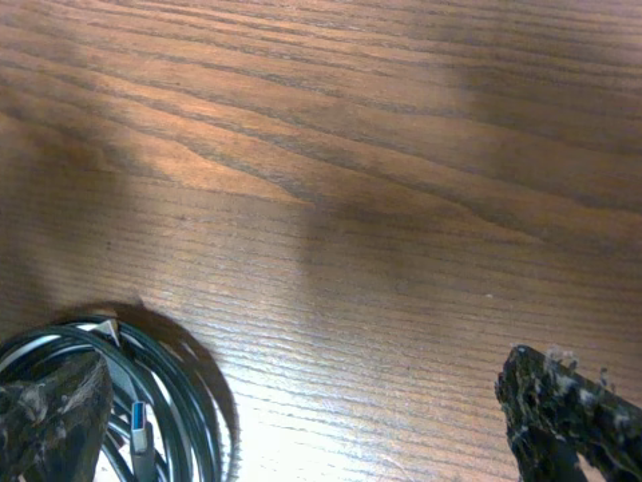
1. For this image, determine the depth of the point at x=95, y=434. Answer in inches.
3.3
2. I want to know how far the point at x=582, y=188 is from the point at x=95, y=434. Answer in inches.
8.2
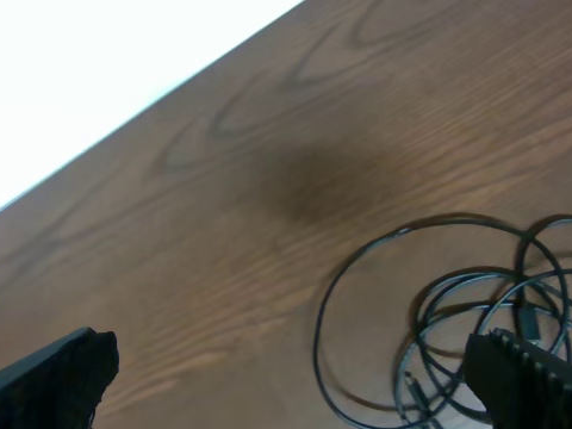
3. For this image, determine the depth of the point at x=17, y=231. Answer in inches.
21.8
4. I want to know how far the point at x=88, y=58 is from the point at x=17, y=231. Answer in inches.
10.9
